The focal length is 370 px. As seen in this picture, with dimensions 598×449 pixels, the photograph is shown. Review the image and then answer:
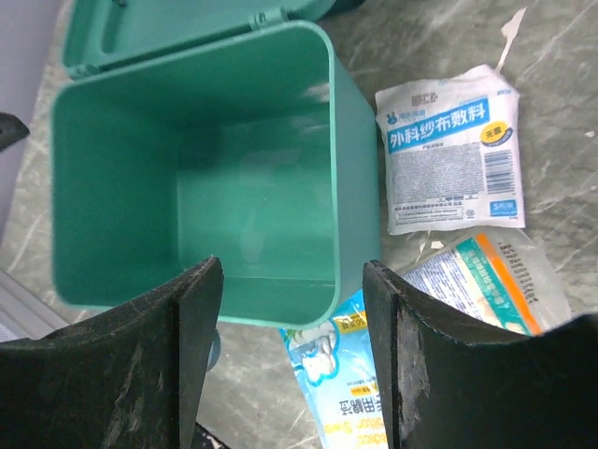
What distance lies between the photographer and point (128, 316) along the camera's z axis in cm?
8.6

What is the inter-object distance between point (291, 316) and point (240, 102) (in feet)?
0.579

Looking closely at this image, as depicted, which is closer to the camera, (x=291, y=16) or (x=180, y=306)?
(x=180, y=306)

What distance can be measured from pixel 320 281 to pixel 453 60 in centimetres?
20.0

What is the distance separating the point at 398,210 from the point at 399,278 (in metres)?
0.161

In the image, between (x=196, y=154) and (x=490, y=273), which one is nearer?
(x=490, y=273)

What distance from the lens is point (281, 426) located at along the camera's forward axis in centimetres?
32.6

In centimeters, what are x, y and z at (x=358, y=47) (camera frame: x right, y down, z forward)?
(4.3, -14.3, 30.1)

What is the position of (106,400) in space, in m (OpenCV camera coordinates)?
(-0.036, 0.032, 0.065)

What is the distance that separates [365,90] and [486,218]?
13.8 cm

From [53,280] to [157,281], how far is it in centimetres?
8.5

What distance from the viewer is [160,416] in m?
0.088

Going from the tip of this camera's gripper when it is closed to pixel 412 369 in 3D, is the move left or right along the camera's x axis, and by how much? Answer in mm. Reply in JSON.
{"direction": "right", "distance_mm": 27}

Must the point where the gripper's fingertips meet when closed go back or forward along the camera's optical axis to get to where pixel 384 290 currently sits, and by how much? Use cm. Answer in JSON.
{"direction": "back", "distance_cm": 4.0}

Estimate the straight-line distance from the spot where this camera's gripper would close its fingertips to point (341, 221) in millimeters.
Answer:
42

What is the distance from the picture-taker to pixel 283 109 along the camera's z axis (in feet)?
1.008

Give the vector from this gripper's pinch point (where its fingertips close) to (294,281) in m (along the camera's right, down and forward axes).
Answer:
(-0.007, 0.034, 0.169)

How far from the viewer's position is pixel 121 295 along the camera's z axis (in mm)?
281

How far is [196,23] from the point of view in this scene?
265 mm

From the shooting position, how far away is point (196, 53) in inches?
8.24

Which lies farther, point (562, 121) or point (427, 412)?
point (562, 121)

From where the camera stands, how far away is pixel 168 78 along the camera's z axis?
0.241m

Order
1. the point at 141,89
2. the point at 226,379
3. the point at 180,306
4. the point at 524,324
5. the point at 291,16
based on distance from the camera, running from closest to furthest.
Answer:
the point at 180,306 < the point at 291,16 < the point at 524,324 < the point at 141,89 < the point at 226,379

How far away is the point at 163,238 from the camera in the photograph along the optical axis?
345 millimetres

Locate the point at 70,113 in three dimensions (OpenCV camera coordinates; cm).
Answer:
(-17.4, -8.0, 26.9)

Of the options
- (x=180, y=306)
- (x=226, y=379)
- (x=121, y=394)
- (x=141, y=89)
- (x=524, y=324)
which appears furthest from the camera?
(x=226, y=379)

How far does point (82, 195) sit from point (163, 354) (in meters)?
0.233
